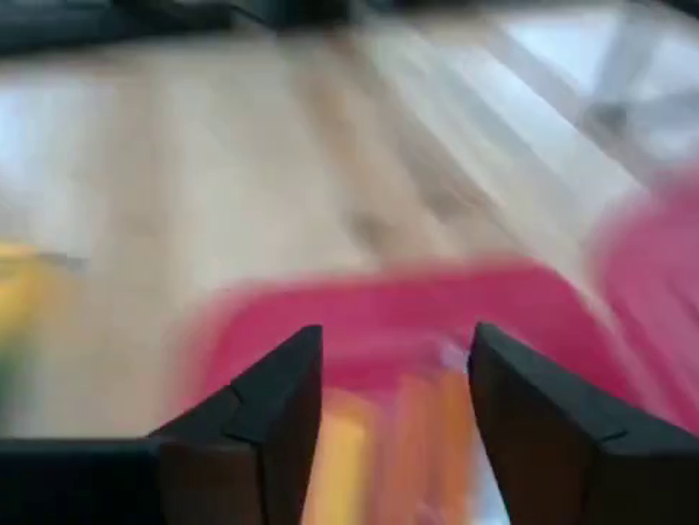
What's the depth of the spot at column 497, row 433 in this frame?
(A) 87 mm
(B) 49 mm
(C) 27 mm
A
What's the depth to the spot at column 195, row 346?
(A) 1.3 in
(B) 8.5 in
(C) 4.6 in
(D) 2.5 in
B
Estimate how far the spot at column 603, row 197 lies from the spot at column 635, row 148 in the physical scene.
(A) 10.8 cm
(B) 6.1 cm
B
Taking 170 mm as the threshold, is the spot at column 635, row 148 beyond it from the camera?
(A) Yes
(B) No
A
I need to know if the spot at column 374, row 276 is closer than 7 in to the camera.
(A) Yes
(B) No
B
